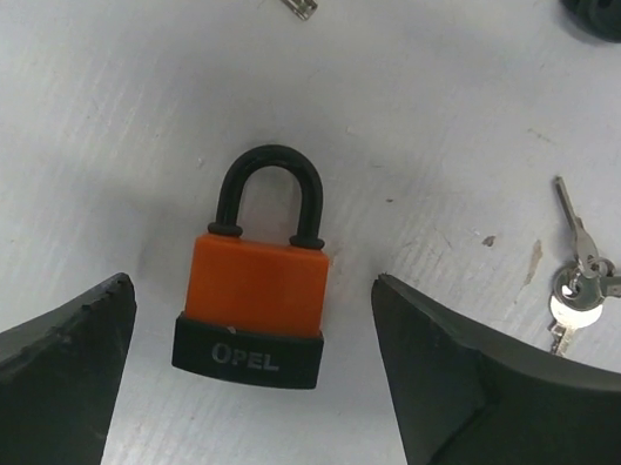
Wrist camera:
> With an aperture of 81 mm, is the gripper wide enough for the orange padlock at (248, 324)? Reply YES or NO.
YES
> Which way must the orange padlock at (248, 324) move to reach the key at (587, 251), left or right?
right
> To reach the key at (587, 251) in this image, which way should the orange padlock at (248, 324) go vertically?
up
